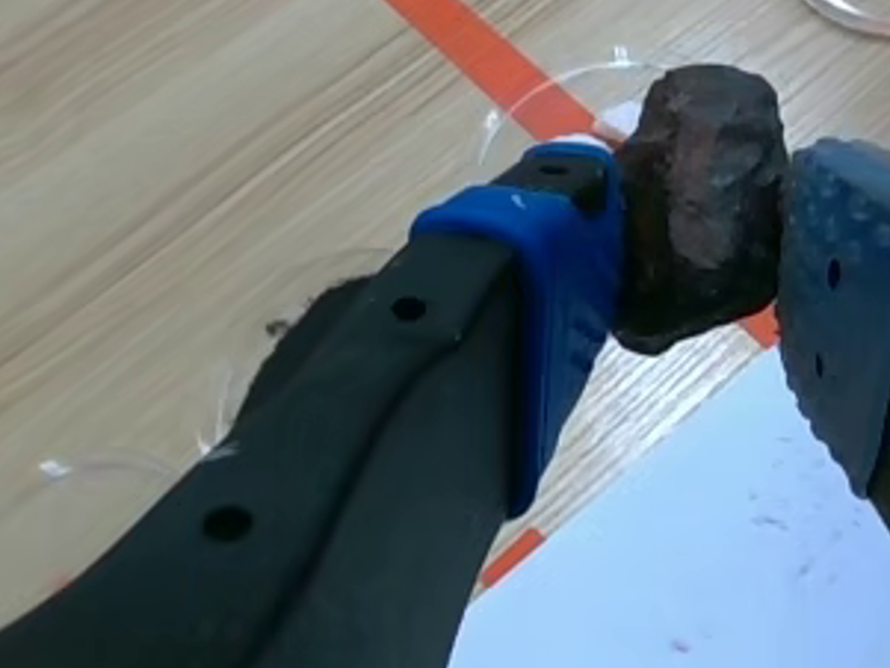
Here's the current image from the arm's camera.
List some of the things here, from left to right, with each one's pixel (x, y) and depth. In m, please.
clear petri dish: [214, 412]; 0.337 m
clear petri dish: [616, 87]; 0.377 m

